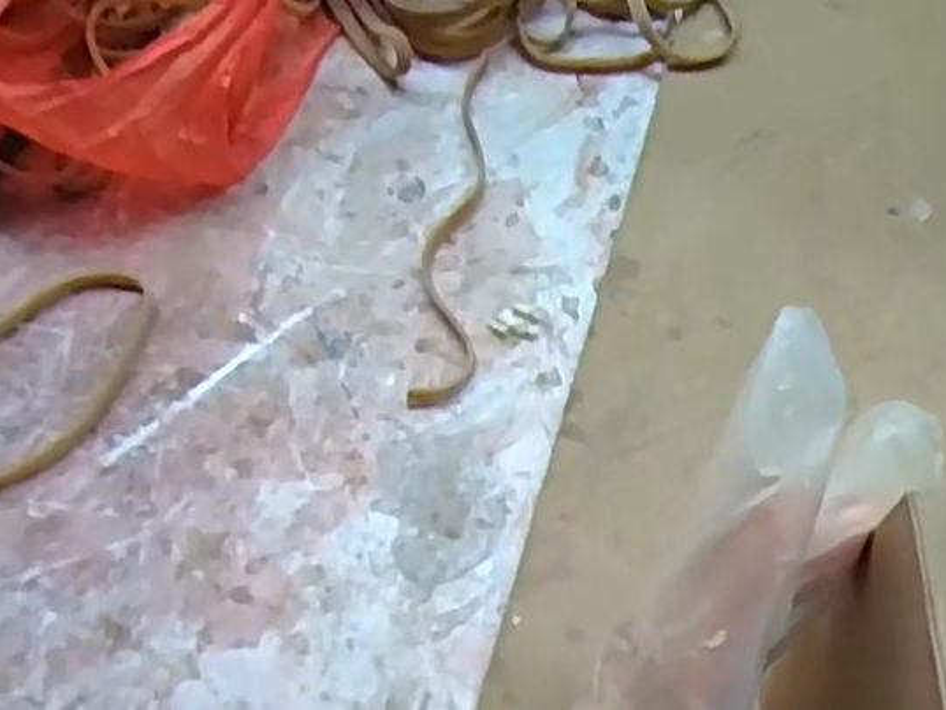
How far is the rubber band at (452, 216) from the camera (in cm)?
35.5
